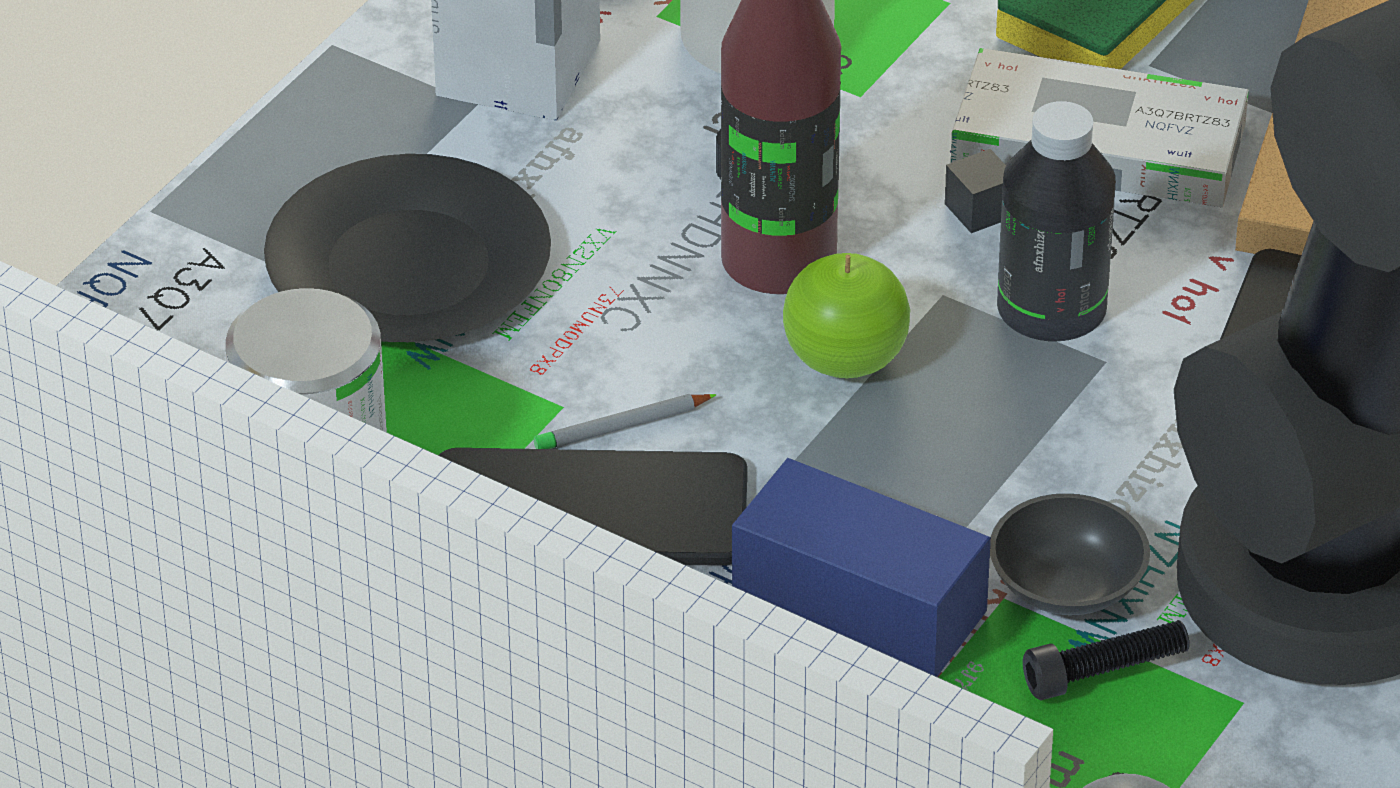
[request] how far is the box located at (862,565) from the bolt located at (1099,657) in real life
Report lengths in centimetres.
[reply] In the real scene, the bolt located at (1099,657) and the box located at (862,565) are separated by 12 cm, point to point.
[request] Estimate the camera's range to the bolt located at (1099,657). Report lengths in centimetres.
[reply] The bolt located at (1099,657) sits 238 cm from the camera.
[request] What's the distance to the plate located at (413,243) from the camera position, in centimetres?
[reply] The distance between the lens and the plate located at (413,243) is 262 cm.
[request] The plate located at (413,243) to the spot at (325,187), how far, in centimetres?
[reply] Going straight from the plate located at (413,243) to the spot at (325,187) covers 6 cm.
